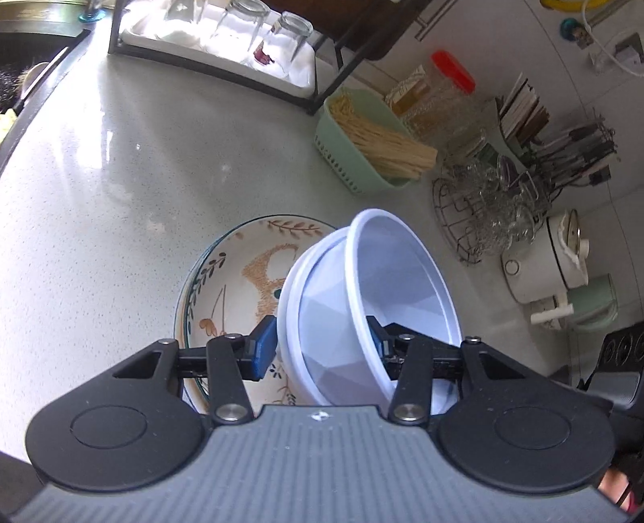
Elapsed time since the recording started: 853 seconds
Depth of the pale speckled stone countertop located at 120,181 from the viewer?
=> 211 millimetres
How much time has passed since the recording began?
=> 853 seconds
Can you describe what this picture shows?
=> A black and grey gripper holds white bowls above a patterned plate on a kitchen counter, with glasses, utensils and containers along the back.
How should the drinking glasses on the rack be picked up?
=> Grip them gently but securely around the sides, since glass can break if squeezed or dropped.
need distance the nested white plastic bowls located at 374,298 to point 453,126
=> 333 millimetres
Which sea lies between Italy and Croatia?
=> The Adriatic Sea lies between Italy and Croatia.
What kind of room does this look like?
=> A kitchen
